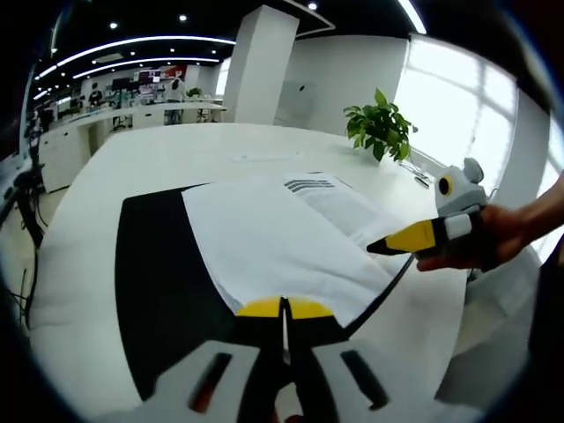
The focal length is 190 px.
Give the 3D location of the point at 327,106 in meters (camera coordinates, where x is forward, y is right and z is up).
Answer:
(2.614, 0.698, 1.710)

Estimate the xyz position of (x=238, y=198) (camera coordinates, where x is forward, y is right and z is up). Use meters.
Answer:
(0.295, -0.074, 0.021)

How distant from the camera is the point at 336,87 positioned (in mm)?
2399

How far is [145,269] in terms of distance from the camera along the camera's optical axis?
15.1 centimetres

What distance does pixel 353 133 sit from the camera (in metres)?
0.878

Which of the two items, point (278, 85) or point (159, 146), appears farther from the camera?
point (278, 85)

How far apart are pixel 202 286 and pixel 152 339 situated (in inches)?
3.01

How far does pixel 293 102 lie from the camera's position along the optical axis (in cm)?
307.8

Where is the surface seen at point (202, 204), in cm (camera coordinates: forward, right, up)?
(26.7, -12.6, 1.2)

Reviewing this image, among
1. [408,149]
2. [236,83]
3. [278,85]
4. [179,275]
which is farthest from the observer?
[278,85]

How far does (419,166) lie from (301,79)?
250.6 cm

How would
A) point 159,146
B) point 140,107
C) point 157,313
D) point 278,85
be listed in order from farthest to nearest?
point 278,85 > point 140,107 > point 159,146 > point 157,313

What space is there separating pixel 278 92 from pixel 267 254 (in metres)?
3.142

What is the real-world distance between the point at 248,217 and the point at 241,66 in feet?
9.357

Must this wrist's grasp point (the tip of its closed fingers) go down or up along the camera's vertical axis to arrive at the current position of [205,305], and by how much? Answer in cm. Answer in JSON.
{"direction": "down", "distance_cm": 2.7}

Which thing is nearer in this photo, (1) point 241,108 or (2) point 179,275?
(2) point 179,275

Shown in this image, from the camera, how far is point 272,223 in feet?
0.850

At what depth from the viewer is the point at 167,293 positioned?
5.51 inches

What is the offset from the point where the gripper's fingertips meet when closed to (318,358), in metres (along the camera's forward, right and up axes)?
(-0.064, 0.009, 0.005)

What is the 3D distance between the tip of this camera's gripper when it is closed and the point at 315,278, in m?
0.082

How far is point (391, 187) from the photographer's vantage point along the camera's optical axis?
57.5 cm

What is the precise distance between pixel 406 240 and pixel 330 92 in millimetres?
3122

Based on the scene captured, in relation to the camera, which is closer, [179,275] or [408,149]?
[179,275]

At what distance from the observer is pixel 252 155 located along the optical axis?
1.652 ft

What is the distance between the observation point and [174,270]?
0.163 meters

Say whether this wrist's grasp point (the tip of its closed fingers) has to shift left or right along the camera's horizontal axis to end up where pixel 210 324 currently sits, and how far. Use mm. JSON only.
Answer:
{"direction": "left", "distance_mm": 67}

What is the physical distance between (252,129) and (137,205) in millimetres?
772
